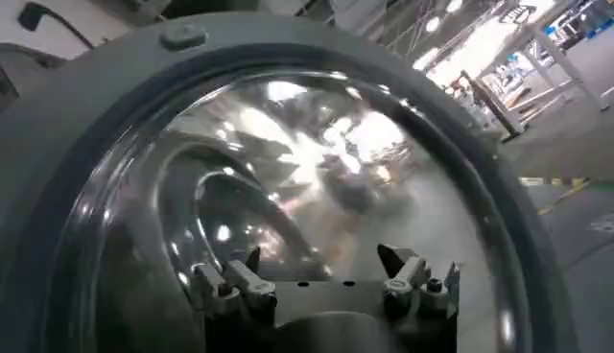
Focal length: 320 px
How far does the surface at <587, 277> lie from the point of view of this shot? It's 60.0 cm away.
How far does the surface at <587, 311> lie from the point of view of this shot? It's 53.5 cm away.
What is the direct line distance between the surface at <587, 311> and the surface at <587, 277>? They're about 9.5 cm apart.
